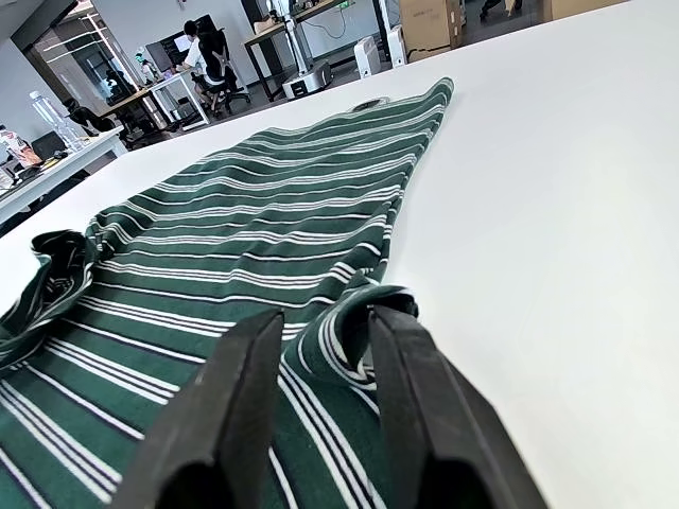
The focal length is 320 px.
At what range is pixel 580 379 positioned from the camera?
109 millimetres

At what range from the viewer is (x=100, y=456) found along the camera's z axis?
15.4cm

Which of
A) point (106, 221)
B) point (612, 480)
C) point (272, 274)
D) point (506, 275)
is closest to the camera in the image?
point (612, 480)

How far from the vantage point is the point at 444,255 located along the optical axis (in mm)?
172

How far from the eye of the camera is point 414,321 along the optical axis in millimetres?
84

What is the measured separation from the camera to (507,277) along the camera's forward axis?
5.87 inches

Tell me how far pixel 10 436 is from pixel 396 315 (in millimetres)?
245

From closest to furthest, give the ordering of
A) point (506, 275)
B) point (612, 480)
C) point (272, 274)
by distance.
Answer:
point (612, 480) → point (506, 275) → point (272, 274)

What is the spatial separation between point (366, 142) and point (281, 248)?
0.514 feet

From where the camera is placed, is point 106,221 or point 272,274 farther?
point 106,221

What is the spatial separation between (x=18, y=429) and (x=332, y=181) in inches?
10.51

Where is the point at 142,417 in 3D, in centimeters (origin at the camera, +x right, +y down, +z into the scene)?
(-9.8, 7.2, 16.3)

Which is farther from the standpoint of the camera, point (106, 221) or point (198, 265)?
point (106, 221)

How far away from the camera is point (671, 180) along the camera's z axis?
152 mm

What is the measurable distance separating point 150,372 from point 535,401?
0.188 m

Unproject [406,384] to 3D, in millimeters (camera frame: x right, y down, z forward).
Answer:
(14, 22, 65)

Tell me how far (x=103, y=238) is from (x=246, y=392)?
351 millimetres

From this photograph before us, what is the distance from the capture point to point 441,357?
70 mm

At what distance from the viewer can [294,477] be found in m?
0.113

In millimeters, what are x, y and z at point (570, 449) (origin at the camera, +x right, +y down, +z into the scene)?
(71, 53, 98)

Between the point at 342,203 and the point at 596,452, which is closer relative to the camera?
the point at 596,452

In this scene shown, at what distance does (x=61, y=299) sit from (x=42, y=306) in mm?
16

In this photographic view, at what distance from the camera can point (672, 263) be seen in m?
0.124
